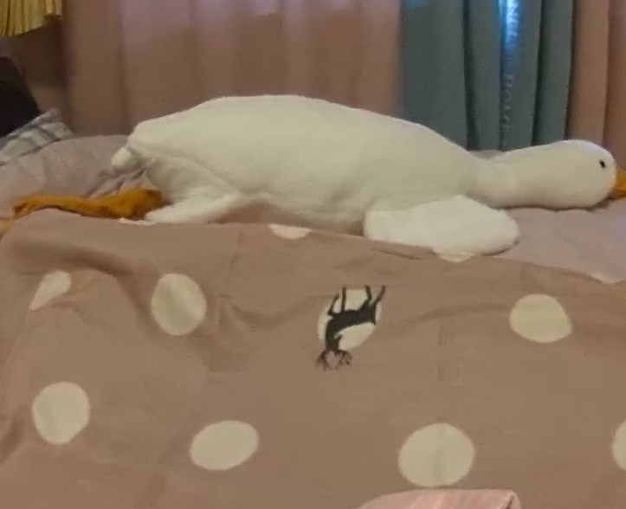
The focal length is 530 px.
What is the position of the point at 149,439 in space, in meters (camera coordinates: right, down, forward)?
(-0.169, 0.175, 0.497)

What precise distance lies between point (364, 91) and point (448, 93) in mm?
200

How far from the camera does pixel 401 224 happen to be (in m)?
0.684

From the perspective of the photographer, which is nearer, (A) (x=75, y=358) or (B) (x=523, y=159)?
(A) (x=75, y=358)

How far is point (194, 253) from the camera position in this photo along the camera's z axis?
24.23 inches

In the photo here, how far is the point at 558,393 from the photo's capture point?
1.496 ft

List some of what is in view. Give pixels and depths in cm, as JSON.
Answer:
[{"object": "goose", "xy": [354, 177], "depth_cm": 70.4}]

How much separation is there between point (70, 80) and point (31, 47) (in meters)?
0.193

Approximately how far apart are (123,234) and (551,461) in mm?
539

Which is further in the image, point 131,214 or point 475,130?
point 475,130

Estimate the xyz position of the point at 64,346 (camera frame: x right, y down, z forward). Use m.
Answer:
(-0.288, 0.088, 0.566)

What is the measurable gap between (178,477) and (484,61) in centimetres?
107.1

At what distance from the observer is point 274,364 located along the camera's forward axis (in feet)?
1.833

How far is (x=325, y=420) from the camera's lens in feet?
1.616

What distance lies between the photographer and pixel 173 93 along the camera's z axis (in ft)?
4.733

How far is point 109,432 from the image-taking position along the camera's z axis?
0.508 meters

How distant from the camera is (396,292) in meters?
0.572

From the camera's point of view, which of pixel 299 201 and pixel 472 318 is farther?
pixel 299 201
